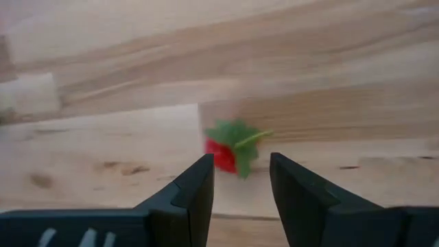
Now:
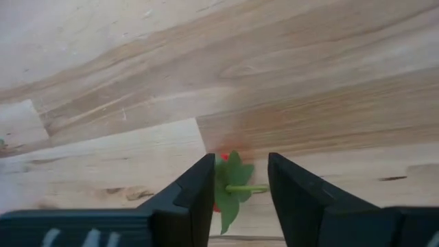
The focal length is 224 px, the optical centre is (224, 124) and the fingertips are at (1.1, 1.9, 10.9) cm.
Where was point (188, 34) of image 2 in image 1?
[202, 35]
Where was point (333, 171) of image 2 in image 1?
[304, 158]
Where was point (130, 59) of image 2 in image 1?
[150, 49]
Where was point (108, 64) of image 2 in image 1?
[130, 50]
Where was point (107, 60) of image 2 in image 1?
[130, 47]
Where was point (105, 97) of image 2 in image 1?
[122, 77]
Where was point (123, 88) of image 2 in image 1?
[139, 72]
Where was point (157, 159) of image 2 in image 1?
[157, 137]
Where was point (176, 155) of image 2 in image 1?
[174, 134]
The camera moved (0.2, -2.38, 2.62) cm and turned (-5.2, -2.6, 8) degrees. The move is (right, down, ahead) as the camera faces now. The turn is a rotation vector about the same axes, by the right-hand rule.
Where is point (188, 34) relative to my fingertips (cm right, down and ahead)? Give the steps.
Same point in image 1: (202, 35)
Lens distortion: small
Corrected for the turn = (202, 35) rotated by (5.2, 2.6, -8) degrees = (197, 15)
Shift in y = 15 − 34 = -19 px
Pixels from centre = 15 − 124 = -109 px
Depth = (focal length × move down − pixels from centre × move ahead) / shift = (224 × (-2.38) − (-109) × 2.62) / (-19) = (-533.12 − (-285.58)) / (-19) = -247.54 / (-19) = 13.0 cm
Right of the camera = (x − centre x) × depth / focal length = (188 − 224) × 13.0 / 224 = -2.1 cm
Down from the camera = (y − centre y) × depth / focal length = (34 − 124) × 13.0 / 224 = -5.2 cm
From the fingertips = (right, down, depth) − fingertips = (-2.1, -5.2, 13.0) − (1.1, 1.9, 10.9) = (-3.2, -7.1, 2.1) cm
Would the fingertips close on that exact spot? no
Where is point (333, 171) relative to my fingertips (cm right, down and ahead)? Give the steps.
Same point in image 1: (304, 158)
Lens distortion: small
Corrected for the turn = (304, 158) rotated by (5.2, 2.6, -8) degrees = (318, 126)
Shift in y = 126 − 171 = -45 px
Pixels from centre = 126 − 124 = 2 px
Depth = (focal length × move down − pixels from centre × move ahead) / shift = (224 × (-2.38) − 2 × 2.62) / (-45) = (-533.12 − 5.24) / (-45) = -538.36 / (-45) = 12.0 cm
Right of the camera = (x − centre x) × depth / focal length = (333 − 224) × 12.0 / 224 = 5.8 cm
Down from the camera = (y − centre y) × depth / focal length = (171 − 124) × 12.0 / 224 = 2.5 cm
From the fingertips = (right, down, depth) − fingertips = (5.8, 2.5, 12.0) − (1.1, 1.9, 10.9) = (4.7, 0.6, 1.1) cm
Would the fingertips close on that exact spot? maybe
